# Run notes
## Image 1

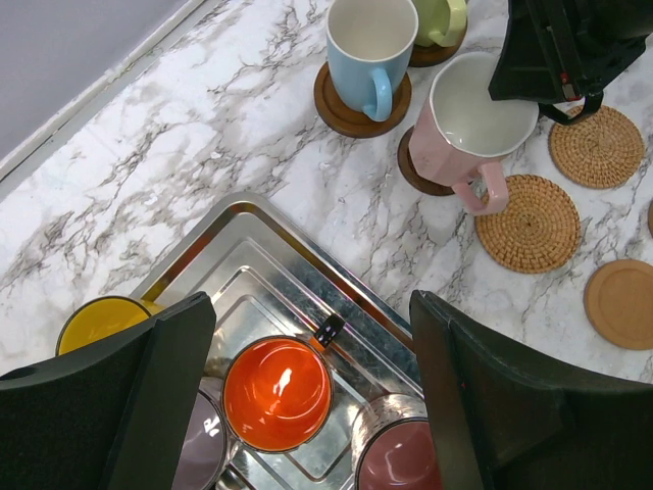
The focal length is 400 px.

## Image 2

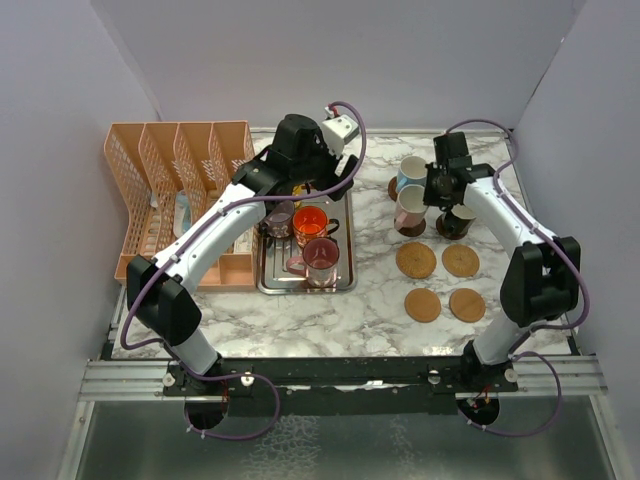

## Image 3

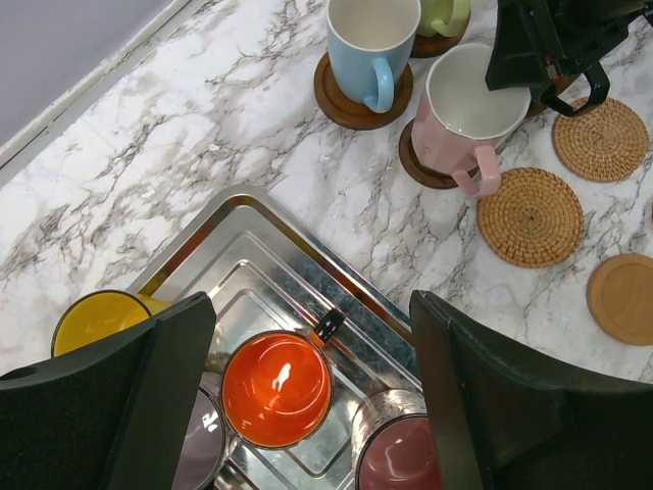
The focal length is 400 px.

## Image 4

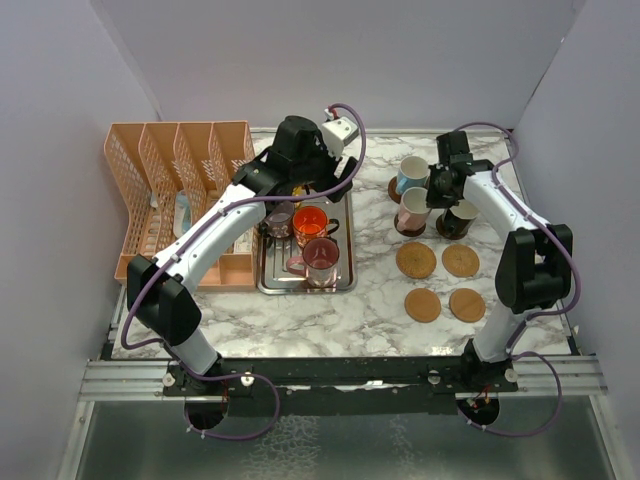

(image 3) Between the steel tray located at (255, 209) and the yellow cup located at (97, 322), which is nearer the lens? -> The yellow cup.
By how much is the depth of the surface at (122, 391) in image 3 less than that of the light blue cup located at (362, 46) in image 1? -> 33.3 cm.
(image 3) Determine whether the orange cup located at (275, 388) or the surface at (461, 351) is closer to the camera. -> The surface at (461, 351).
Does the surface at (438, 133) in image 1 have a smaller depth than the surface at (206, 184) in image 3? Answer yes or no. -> Yes.
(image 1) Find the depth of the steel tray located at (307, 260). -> Approximately 41.7 cm.
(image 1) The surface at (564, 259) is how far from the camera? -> Approximately 40.7 cm.
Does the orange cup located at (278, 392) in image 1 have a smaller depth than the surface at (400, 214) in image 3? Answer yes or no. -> Yes.
